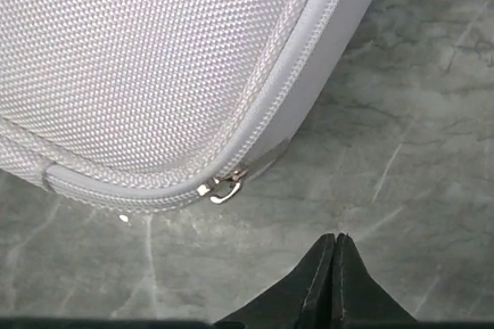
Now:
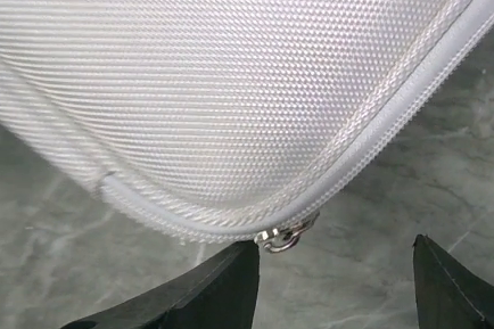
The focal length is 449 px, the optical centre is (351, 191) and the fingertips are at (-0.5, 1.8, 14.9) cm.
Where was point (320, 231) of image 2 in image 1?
[257, 179]
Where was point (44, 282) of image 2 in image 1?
[9, 295]
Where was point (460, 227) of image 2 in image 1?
[392, 140]
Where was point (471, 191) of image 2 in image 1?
[393, 103]
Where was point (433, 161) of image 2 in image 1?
[347, 82]
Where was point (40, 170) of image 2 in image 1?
out of view
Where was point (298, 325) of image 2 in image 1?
[260, 277]
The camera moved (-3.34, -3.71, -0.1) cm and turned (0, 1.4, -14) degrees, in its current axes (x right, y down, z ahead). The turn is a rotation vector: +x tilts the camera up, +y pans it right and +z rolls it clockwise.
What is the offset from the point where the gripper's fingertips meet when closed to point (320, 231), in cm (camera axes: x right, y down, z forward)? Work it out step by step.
Match in image 1: (257, 179)
Lens distortion: small
Corrected for the turn = (257, 179) rotated by (0, -1.4, 14) degrees = (251, 155)
Disparity in y = 155 - 231 = -76 px
Pixels from centre = 155 - 191 = -36 px
Depth = (focal length * move down - pixels from centre * move ahead) / disparity = (449 * (-3.71) - (-36) * (-0.1)) / (-76) = (-1665.79 - 3.6) / (-76) = -1669.39 / (-76) = 22.0 cm
Right of the camera = (x - centre x) * depth / focal length = (320 - 351) * 22.0 / 449 = -1.5 cm
Down from the camera = (y - centre y) * depth / focal length = (231 - 191) * 22.0 / 449 = 2.0 cm
Offset = (right, down, depth) - fingertips = (-1.5, 2.0, 22.0) - (-0.5, 1.8, 14.9) = (-1.0, 0.2, 7.1) cm
Between the fingers? no
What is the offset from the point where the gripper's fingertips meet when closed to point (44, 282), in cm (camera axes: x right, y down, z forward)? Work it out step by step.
Match in image 1: (9, 295)
Lens distortion: small
Corrected for the turn = (9, 295) rotated by (0, -1.4, 14) degrees = (-24, 208)
Disparity in y = 208 - 282 = -74 px
Pixels from centre = 208 - 191 = 17 px
Depth = (focal length * move down - pixels from centre * move ahead) / disparity = (449 * (-3.71) - 17 * (-0.1)) / (-74) = (-1665.79 - (-1.7)) / (-74) = -1664.09 / (-74) = 22.5 cm
Right of the camera ≈ -15.6 cm
Down from the camera ≈ 4.7 cm
Offset = (right, down, depth) - fingertips = (-15.6, 4.7, 22.5) - (-0.5, 1.8, 14.9) = (-15.1, 2.9, 7.6) cm
Between the fingers? no
